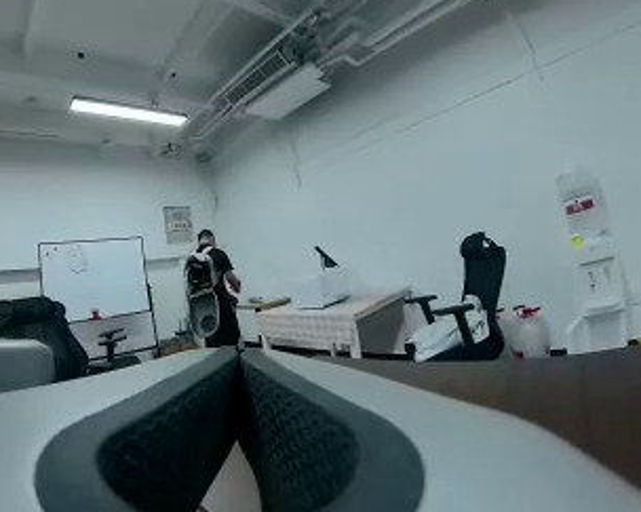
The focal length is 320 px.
Checking: how far is pixel column 125, row 165 from my camera right now? Use a full sentence. -> From the lens, pixel column 125, row 165 is about 12.2 feet away.
Has pixel column 22, row 140 got more than 4 feet of space between it and the camera? -> yes
Work out how far pixel column 239, row 127 is from the camera's viewpoint. Use a full sentence. -> Pixel column 239, row 127 lies at roughly 13.6 feet from the camera.
Who is nearer to the camera, pixel column 443, row 199 or pixel column 230, row 66? Use a full sentence. -> Comparing pixel column 443, row 199 and pixel column 230, row 66, the smaller distance from the camera belongs to pixel column 443, row 199.
How far back from the lens is pixel column 530, row 277? Tell me briefly. -> Pixel column 530, row 277 sits 7.7 feet from the camera.
Give an estimate of the distance between pixel column 443, row 199 and pixel column 125, row 165. Use a full sentence. -> The straight-line distance between pixel column 443, row 199 and pixel column 125, row 165 is 12.8 feet.
From where this photo was taken, how far away is pixel column 454, row 95? Use a full sentence. -> In camera coordinates, pixel column 454, row 95 has a depth of 8.2 feet.
